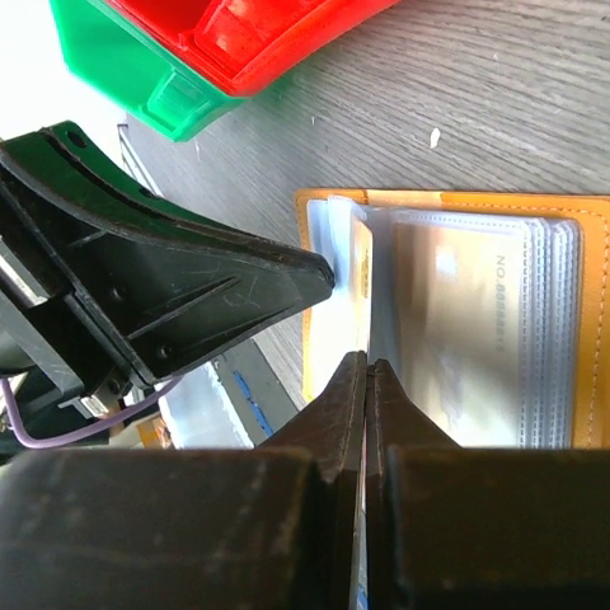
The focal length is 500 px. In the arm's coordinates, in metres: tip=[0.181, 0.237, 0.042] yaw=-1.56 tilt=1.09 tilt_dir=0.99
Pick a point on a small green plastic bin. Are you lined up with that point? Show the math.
Small green plastic bin: pixel (107, 50)
Spot straight below the gripper: (417, 350)
Offset right in the picture ≈ -0.205 m
Offset up in the picture ≈ 0.103 m
Picture right, in the arm's axes = (cos(yaw), sin(yaw)) = (cos(-1.56), sin(-1.56)) = (0.011, -1.000)
Picture up, in the arm's axes = (-sin(yaw), cos(yaw)) = (1.000, 0.011)
Move = offset right · picture right + offset up · picture up = -0.205 · (0.011, -1.000) + 0.103 · (1.000, 0.011) = (0.101, 0.206) m
New position = tip + move = (0.181, 0.237) + (0.101, 0.206) = (0.282, 0.443) m
Distance to move = √(0.101² + 0.206²) = 0.229 m
Lined up (within 0.02 m)? 0.229 ≥ 0.02, so no
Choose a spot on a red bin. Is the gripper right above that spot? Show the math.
Red bin: pixel (239, 43)
Spot straight below the gripper: (417, 350)
Offset right in the picture ≈ -0.059 m
Offset up in the picture ≈ 0.093 m
Picture right, in the arm's axes = (cos(yaw), sin(yaw)) = (cos(-1.56), sin(-1.56)) = (0.011, -1.000)
Picture up, in the arm's axes = (-sin(yaw), cos(yaw)) = (1.000, 0.011)
Move = offset right · picture right + offset up · picture up = -0.059 · (0.011, -1.000) + 0.093 · (1.000, 0.011) = (0.092, 0.060) m
New position = tip + move = (0.181, 0.237) + (0.092, 0.060) = (0.273, 0.297) m
Distance to move = √(0.092² + 0.060²) = 0.110 m
Lined up (within 0.02 m)? 0.110 ≥ 0.02, so no
